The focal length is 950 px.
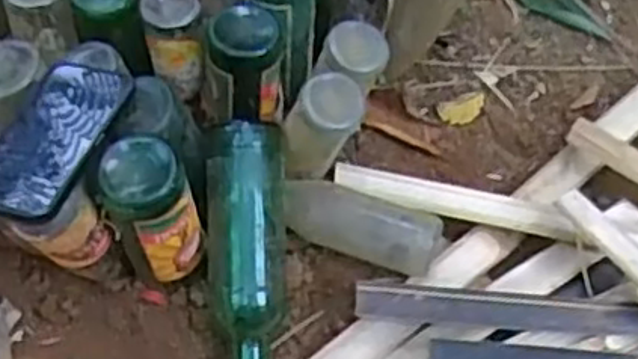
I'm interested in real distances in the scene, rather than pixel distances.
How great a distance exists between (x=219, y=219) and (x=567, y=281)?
335 millimetres

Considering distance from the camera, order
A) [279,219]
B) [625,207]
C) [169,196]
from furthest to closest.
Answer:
[625,207] → [279,219] → [169,196]

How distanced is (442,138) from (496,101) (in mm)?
91

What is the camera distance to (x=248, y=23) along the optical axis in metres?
0.835

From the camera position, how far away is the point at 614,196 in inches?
38.91

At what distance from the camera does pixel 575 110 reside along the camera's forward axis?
1.078 meters

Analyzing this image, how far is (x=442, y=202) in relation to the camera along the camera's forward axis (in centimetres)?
90.7

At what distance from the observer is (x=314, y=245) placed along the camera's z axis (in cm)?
90.8

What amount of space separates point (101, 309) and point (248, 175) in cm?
19.0

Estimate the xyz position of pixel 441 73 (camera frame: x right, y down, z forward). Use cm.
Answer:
(13.9, -12.1, 108.0)

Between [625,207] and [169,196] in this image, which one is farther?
[625,207]

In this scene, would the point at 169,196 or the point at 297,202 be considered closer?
the point at 169,196

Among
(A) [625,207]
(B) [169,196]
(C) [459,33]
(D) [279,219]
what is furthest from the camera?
(C) [459,33]

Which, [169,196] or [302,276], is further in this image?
[302,276]

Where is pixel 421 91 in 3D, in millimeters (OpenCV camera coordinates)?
(114, -98, 1057)

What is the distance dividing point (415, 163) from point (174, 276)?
29.2 cm

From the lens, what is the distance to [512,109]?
1.064 meters

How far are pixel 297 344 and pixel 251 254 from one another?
0.325ft

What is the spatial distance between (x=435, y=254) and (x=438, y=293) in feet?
0.150

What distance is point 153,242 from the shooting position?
2.600 feet

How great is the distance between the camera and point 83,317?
0.882m

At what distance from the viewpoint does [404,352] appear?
85.7 centimetres

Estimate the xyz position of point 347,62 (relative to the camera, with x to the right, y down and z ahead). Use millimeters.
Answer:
(26, -105, 849)
